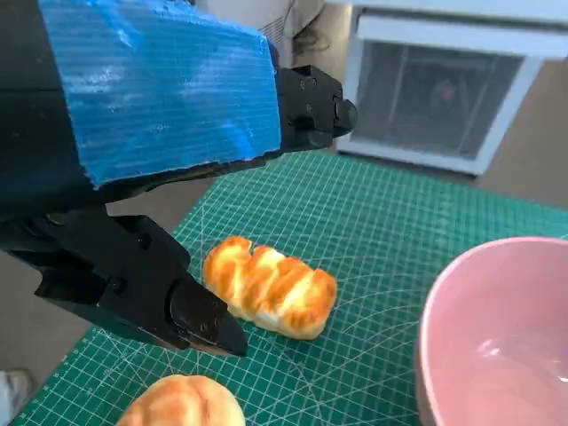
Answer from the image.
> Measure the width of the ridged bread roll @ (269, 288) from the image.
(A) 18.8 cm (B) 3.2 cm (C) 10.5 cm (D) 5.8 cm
(D) 5.8 cm
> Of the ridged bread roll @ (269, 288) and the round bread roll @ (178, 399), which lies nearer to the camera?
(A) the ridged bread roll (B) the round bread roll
(B) the round bread roll
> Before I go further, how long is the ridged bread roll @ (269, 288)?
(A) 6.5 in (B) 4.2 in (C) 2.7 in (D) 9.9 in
(B) 4.2 in
